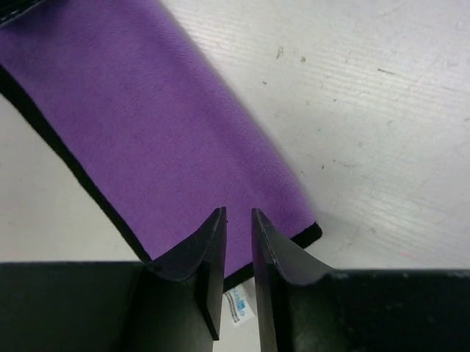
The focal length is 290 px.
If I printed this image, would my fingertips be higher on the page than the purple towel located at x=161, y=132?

no

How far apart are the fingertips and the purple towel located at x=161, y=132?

9.8 centimetres

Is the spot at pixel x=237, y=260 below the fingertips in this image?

yes

